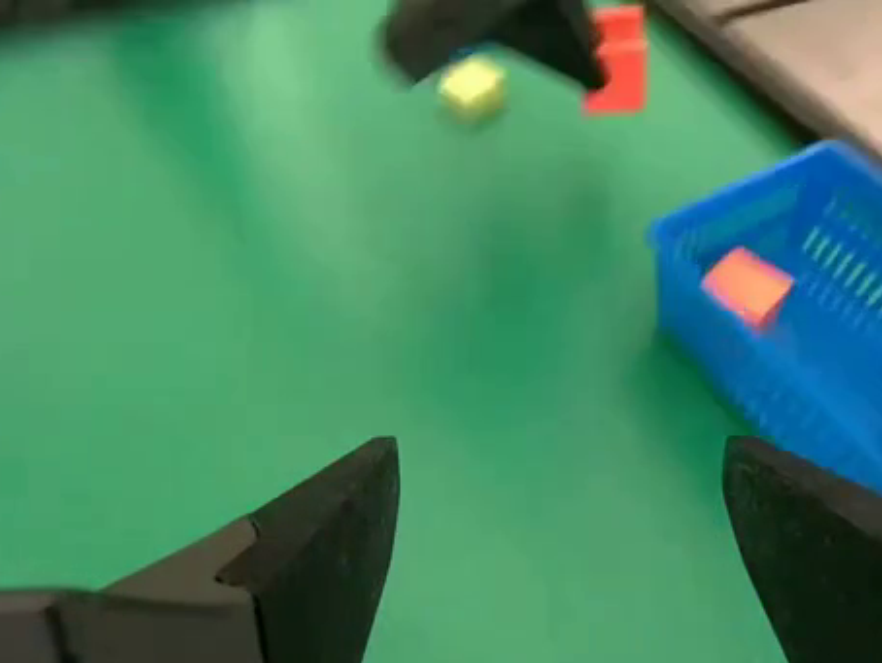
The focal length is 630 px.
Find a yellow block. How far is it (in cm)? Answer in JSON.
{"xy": [471, 88], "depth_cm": 38.6}
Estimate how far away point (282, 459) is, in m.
0.266
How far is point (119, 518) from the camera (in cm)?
25.2
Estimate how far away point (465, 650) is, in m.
0.223
